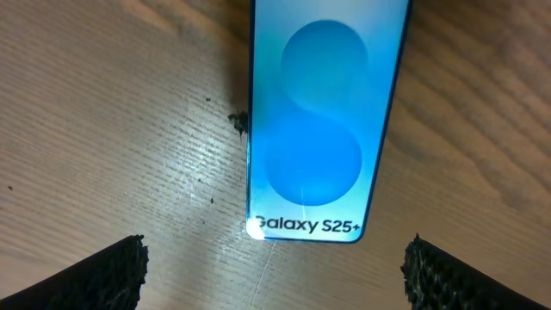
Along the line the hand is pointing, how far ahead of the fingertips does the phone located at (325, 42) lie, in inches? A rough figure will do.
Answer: 3
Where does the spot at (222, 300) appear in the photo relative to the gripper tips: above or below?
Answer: below
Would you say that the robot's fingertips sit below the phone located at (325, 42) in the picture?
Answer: yes
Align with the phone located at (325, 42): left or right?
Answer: right
